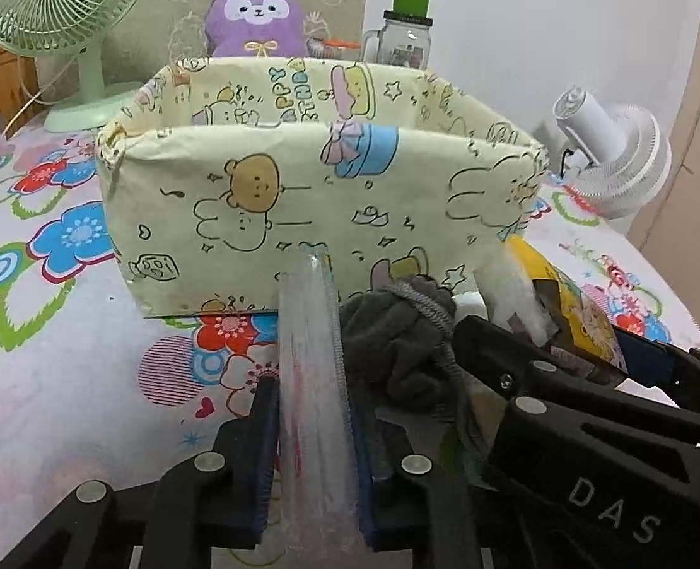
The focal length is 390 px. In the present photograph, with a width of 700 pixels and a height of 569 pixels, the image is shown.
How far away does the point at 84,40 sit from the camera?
11.53 inches

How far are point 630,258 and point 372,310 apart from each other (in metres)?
0.31

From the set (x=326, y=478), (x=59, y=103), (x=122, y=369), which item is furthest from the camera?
(x=59, y=103)

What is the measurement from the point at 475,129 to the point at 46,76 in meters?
0.65

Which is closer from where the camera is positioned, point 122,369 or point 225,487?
point 225,487

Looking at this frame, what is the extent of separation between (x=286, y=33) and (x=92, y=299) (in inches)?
17.25

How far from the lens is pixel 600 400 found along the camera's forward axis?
0.259 ft

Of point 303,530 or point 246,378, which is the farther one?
point 246,378

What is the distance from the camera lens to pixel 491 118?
0.19 m

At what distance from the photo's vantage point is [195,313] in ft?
0.58

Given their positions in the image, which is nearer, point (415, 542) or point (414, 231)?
point (415, 542)

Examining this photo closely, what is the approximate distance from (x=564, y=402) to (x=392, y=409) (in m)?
0.09

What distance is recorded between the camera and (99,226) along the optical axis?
0.23 metres

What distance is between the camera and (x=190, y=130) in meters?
0.12

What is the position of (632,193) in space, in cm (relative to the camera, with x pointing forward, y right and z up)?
(59.1, 55.3, 17.4)

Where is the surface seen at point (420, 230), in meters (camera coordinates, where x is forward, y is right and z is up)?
(0.166, 0.031, 0.023)

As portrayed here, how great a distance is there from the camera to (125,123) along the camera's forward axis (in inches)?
5.14

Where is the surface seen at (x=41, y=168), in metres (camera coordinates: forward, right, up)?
(0.288, -0.308, 0.121)

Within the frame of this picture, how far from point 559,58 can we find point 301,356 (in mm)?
907

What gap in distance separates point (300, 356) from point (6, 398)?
0.494ft

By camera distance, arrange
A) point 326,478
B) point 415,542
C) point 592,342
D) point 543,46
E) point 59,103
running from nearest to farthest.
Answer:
1. point 415,542
2. point 326,478
3. point 592,342
4. point 59,103
5. point 543,46

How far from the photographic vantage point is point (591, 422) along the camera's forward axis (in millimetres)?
67

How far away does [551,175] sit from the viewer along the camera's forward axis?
413 millimetres
